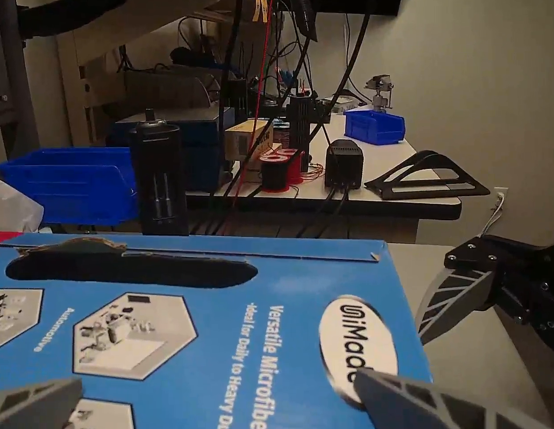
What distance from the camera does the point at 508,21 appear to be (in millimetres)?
2068

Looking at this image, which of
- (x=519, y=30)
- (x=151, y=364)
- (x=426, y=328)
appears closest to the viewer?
(x=151, y=364)

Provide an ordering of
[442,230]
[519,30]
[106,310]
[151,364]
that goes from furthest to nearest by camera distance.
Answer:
[442,230] → [519,30] → [106,310] → [151,364]

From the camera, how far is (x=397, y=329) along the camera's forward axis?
142mm

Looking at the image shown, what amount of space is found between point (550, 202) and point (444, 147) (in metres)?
0.676

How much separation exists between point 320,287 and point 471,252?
0.489ft

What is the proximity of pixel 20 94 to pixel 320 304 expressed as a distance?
0.604m

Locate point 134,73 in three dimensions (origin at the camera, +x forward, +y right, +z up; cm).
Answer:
(105.6, -34.6, 35.7)

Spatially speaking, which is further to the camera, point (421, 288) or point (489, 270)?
point (421, 288)

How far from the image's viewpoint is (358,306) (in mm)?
154

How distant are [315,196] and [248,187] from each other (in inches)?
5.45

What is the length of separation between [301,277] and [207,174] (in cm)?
70.6

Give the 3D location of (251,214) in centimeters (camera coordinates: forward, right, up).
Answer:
(85.8, -4.7, 0.1)

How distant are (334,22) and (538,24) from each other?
3.207 feet

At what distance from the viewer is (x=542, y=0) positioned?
2.020 m

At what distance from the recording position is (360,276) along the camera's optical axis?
176mm

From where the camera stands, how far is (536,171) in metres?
2.298

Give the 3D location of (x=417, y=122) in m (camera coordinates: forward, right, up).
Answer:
(2.251, 0.702, 0.458)

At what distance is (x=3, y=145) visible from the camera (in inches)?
22.78

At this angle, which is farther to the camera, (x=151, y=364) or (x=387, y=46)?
(x=387, y=46)

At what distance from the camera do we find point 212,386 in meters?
0.110

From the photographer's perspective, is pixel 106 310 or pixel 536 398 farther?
pixel 536 398

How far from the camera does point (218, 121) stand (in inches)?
33.19
